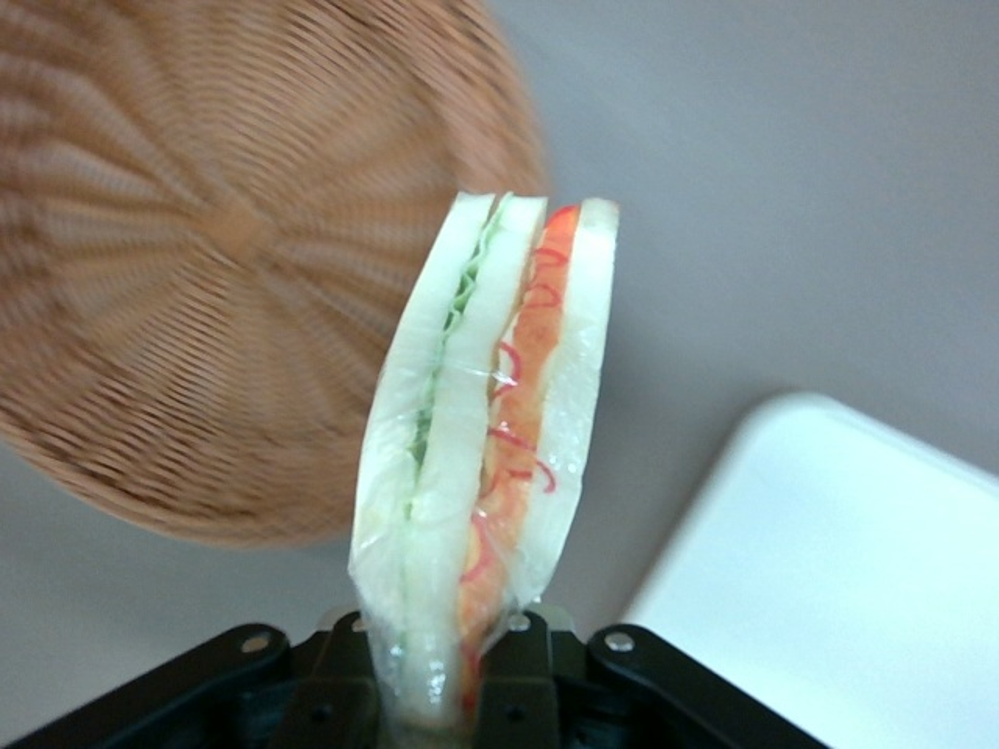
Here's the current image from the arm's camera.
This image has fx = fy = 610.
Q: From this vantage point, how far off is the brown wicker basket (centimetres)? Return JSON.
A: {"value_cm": 29.5}
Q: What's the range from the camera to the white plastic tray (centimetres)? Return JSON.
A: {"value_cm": 32.5}
